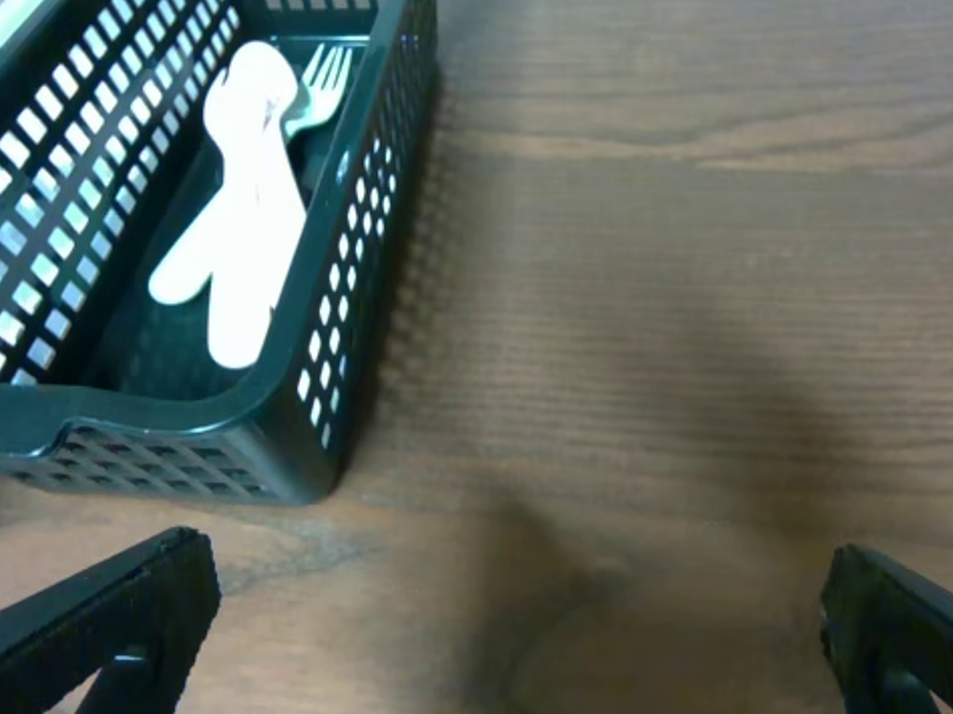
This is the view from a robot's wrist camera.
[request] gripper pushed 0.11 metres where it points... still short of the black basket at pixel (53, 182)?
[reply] yep
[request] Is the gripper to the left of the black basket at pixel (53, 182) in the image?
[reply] nope
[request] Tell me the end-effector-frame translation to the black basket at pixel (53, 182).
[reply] left: 0.162 metres / up: 0.031 metres / forward: 0.156 metres
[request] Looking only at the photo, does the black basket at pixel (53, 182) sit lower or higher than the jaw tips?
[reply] higher
